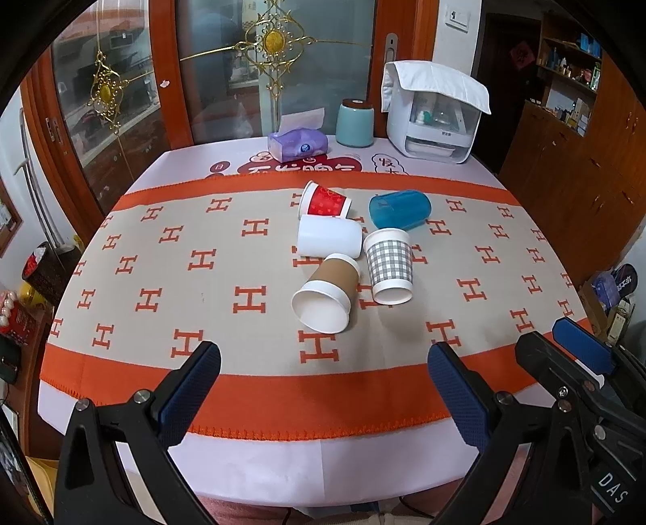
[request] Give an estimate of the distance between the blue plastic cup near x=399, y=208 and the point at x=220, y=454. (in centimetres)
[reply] ~43.6 cm
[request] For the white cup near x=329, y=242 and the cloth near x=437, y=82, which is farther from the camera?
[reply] The cloth
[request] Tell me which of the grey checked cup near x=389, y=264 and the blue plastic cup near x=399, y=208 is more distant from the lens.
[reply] The blue plastic cup
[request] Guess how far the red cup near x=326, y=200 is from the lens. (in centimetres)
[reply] ~39.1 cm
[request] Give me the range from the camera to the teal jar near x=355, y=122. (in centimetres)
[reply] ~60.0 cm
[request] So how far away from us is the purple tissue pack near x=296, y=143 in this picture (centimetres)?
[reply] ~56.4 cm
